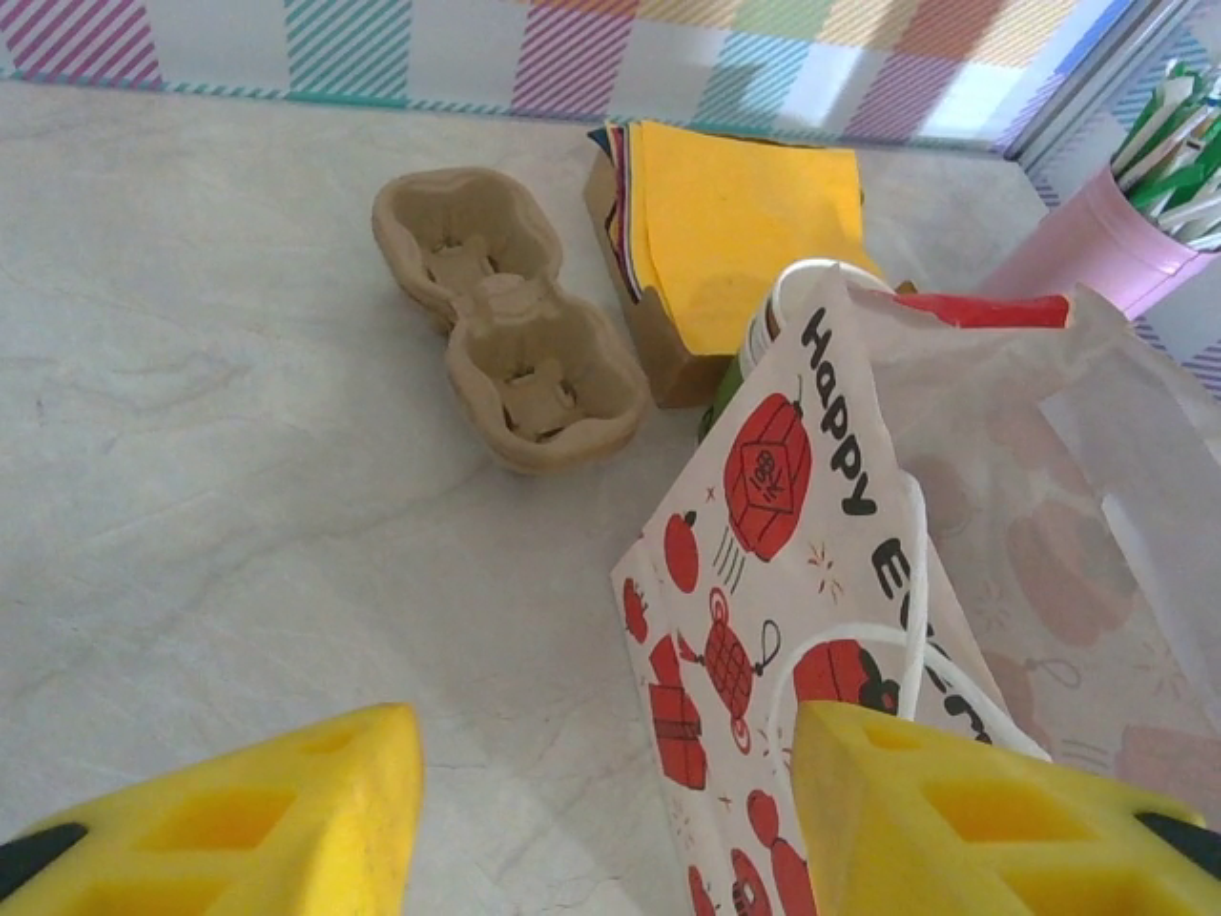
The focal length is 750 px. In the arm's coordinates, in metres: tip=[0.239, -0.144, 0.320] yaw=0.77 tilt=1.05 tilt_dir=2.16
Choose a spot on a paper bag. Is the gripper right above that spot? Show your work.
Paper bag: at (773, 548)
Spot straight below the gripper: (403, 885)
Gap right in the picture ≈ 0.101 m
Gap up in the picture ≈ 0.096 m
Picture right, in the arm's axes = (cos(yaw), sin(yaw)) = (cos(0.77), sin(0.77)) = (0.718, 0.696)
Picture up, in the arm's axes = (-sin(yaw), cos(yaw)) = (-0.696, 0.718)
Move = gap right * picture right + gap up * picture up = 0.101 * (0.718, 0.696) + 0.096 * (-0.696, 0.718) = (0.006, 0.139) m
Goal = tip + move = (0.239, -0.144) + (0.006, 0.139) = (0.245, -0.005) m
Distance to move = sqrt(0.006^2 + 0.139^2) = 0.139 m
Lined up (within 0.02 m)? 0.139 >= 0.02, so no
